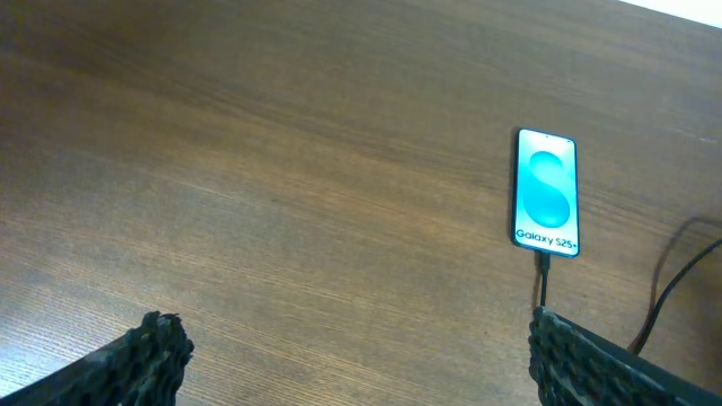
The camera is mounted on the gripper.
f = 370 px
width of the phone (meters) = 0.077
